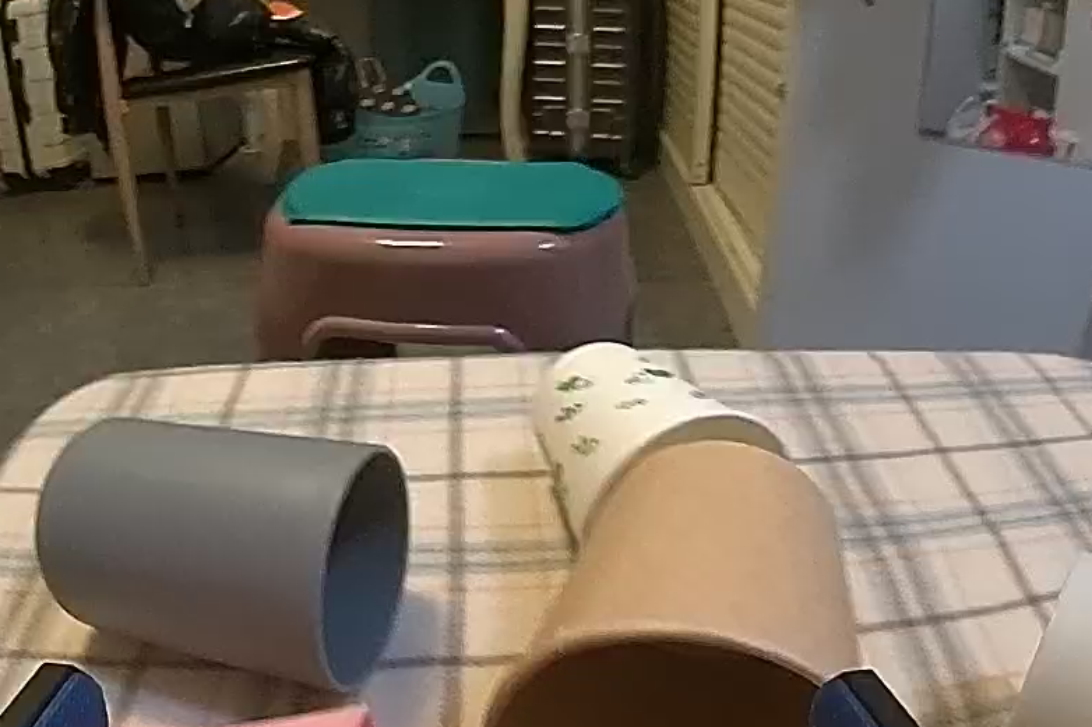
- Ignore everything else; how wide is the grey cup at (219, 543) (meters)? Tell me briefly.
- Maybe 0.064 m.
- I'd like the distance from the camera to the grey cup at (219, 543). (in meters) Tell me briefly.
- The depth is 0.216 m.
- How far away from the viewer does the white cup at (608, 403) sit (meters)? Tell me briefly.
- 0.262 m or so.
